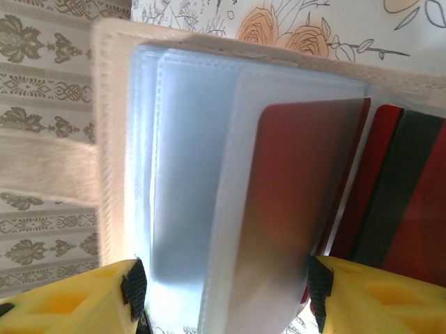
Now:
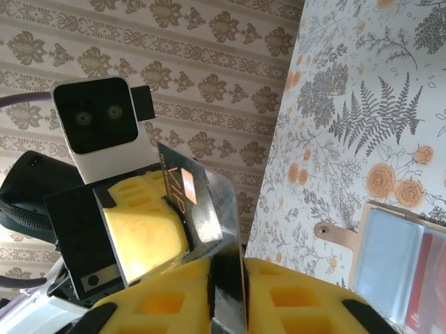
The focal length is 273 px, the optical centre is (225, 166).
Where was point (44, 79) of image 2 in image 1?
out of view
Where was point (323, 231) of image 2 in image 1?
hidden
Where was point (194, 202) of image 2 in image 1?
moved
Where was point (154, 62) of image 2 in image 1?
out of view
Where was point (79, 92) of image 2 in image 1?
moved
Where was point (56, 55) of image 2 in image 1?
out of view
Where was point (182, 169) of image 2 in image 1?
moved
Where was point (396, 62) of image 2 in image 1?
out of view
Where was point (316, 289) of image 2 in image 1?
on the gripper
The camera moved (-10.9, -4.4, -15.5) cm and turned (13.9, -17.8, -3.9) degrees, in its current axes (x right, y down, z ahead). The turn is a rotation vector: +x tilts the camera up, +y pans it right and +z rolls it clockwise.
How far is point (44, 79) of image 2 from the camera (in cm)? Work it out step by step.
Same point in image 1: out of view, so can't triangulate
Estimated depth ~ 59.4 cm
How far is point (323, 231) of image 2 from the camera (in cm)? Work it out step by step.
Same point in image 1: hidden, so can't triangulate
Estimated depth ~ 33.4 cm
